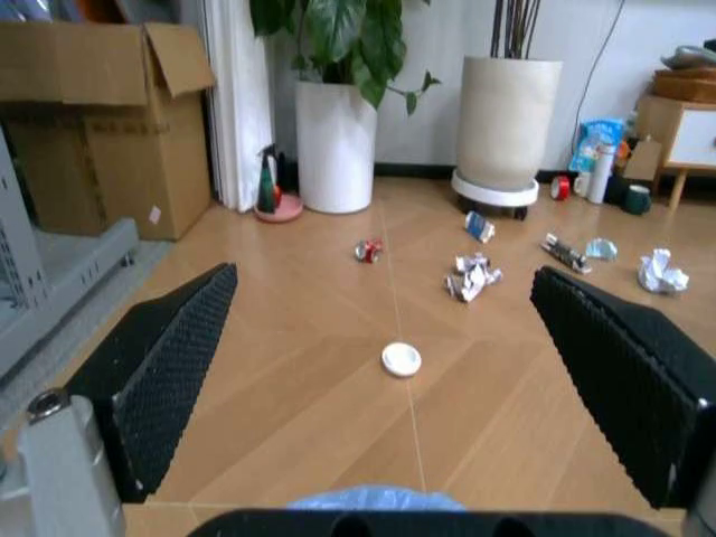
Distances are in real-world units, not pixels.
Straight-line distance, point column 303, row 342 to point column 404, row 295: 13.9 inches.
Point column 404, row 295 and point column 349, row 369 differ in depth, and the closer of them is point column 349, row 369.
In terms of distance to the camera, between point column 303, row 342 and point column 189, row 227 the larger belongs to point column 189, row 227.
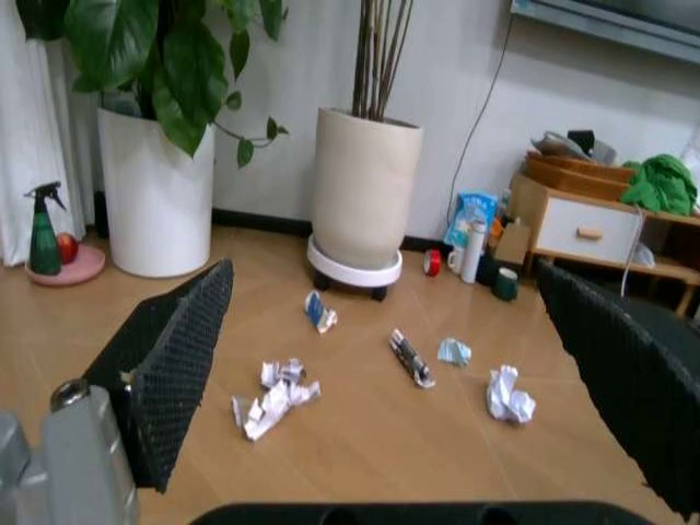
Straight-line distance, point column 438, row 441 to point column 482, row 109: 52.2 inches.
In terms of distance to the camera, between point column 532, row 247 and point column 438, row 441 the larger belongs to point column 532, row 247.
